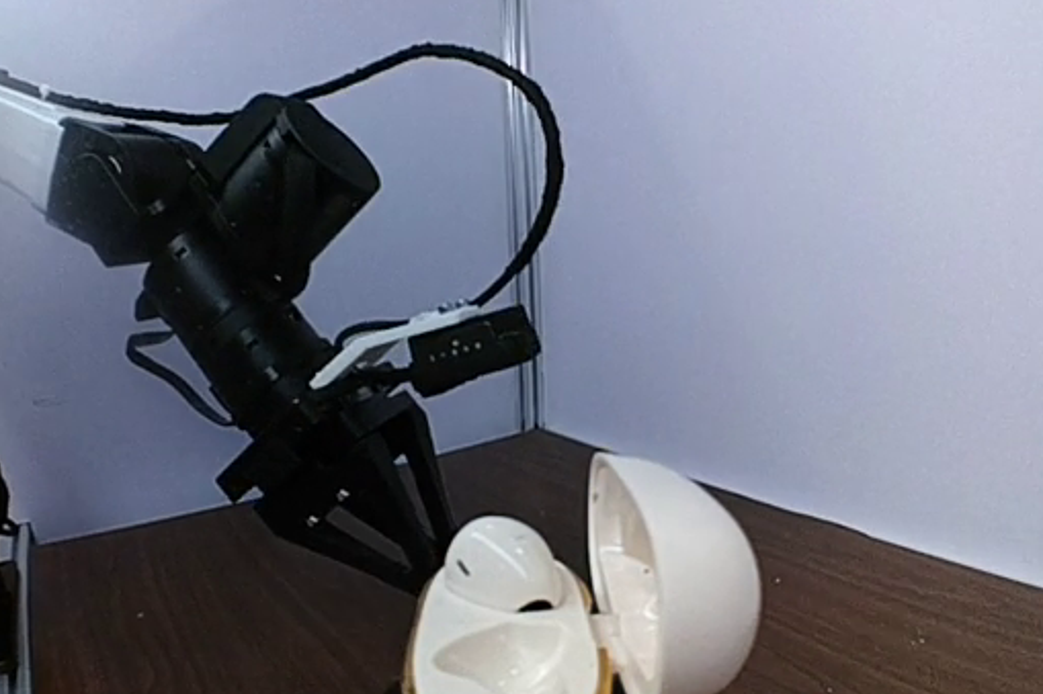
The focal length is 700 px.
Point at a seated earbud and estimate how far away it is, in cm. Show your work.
Pixel: (503, 568)
Opposite edges: (445, 564), (556, 564)
Size in pixels = 556 - 445 = 111 px
Real size ≈ 1.4 cm
Depth = focal length · real size / size in pixels = 700 · 1.4 / 111 = 8.8 cm
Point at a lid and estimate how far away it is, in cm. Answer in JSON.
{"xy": [675, 572], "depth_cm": 7.4}
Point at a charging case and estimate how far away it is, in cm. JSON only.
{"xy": [507, 686], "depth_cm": 6.7}
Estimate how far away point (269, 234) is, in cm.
28.8
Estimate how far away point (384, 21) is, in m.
0.852
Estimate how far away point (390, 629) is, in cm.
50.8
